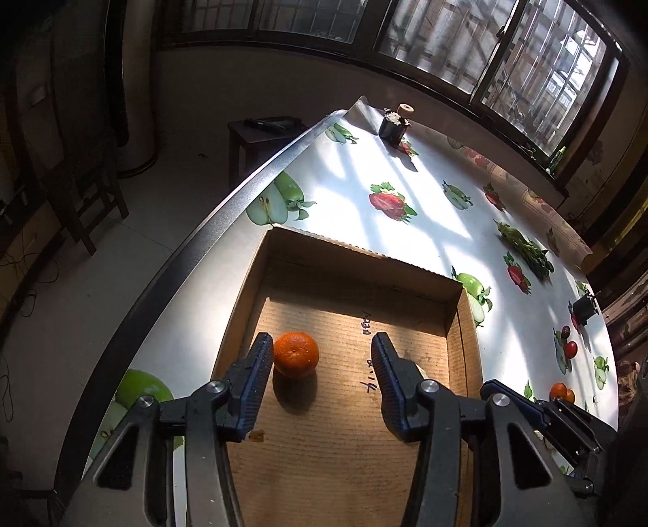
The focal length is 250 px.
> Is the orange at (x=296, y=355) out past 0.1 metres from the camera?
yes
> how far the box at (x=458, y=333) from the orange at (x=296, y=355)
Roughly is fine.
roughly 0.16 metres
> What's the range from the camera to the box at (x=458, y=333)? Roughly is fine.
roughly 0.22 metres
